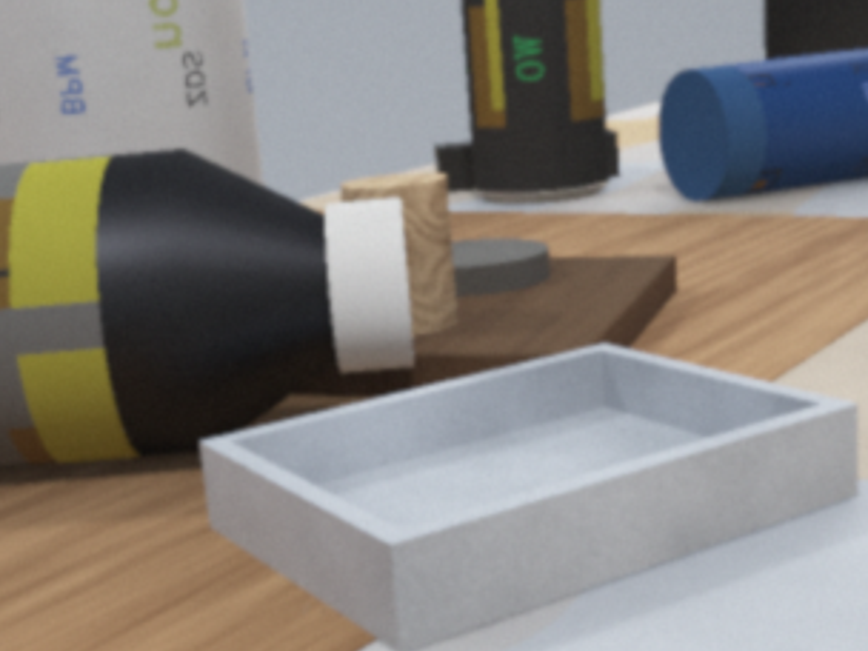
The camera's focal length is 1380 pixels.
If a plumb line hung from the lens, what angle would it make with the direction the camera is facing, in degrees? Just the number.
77
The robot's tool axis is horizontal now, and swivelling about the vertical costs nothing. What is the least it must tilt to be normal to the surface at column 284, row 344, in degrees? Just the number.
16
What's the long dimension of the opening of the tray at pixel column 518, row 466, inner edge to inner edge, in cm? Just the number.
7
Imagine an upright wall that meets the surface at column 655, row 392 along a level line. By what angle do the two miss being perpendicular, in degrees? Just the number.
90
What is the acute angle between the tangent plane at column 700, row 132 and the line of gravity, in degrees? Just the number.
0
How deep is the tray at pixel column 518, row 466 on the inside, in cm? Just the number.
1
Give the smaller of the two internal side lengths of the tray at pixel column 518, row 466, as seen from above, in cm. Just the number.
5
